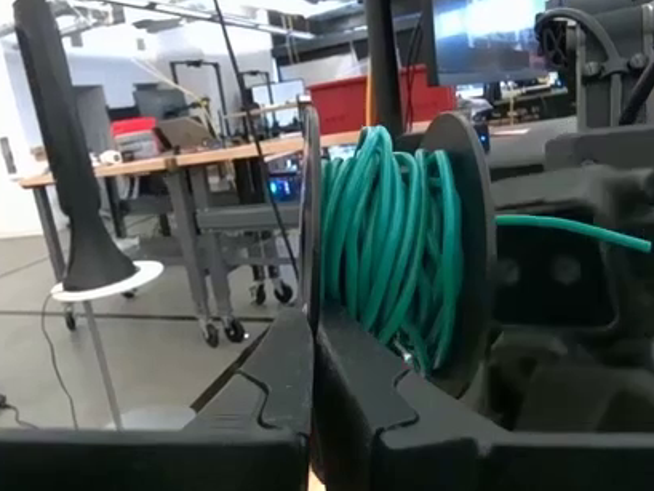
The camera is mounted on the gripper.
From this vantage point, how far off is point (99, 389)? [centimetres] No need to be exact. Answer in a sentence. From where the picture was taken, point (99, 389) is about 231 centimetres away.
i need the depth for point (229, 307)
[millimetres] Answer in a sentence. The distance from the camera to point (229, 307) is 2715 millimetres.
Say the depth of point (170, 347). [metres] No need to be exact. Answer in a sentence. Seen from the camera, point (170, 347) lies at a depth of 2.68 metres.
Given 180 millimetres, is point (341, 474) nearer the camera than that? Yep.
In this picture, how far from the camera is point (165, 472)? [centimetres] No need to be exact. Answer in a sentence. From the viewpoint of this photo, point (165, 472) is 3 centimetres away.
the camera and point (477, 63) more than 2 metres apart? Nope.
